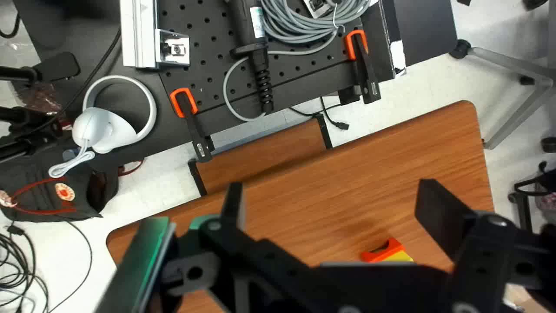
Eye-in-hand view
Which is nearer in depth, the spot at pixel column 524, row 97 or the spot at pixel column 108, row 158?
The spot at pixel column 108, row 158.
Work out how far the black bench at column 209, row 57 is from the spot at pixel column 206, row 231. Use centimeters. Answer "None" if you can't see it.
39.9 centimeters.
